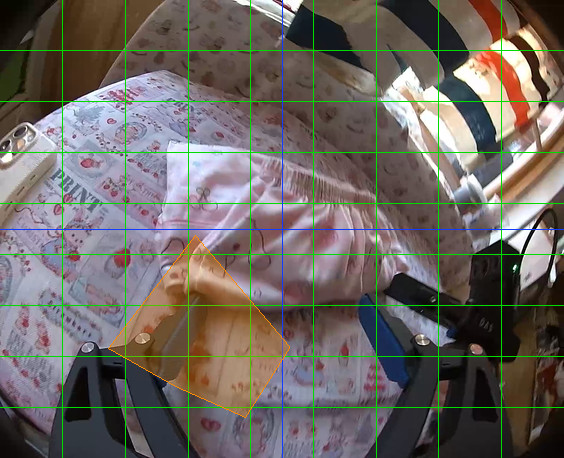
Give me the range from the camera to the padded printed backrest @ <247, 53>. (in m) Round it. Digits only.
0.27

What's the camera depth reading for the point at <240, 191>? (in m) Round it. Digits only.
0.14

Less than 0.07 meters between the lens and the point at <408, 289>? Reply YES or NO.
NO

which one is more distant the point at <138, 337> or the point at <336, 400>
point at <336, 400>

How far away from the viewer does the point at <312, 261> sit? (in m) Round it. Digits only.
0.13

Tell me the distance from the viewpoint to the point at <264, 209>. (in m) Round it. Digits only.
0.13

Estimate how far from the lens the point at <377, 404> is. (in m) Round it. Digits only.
0.14

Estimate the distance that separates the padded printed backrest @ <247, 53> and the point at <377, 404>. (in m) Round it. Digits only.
0.50

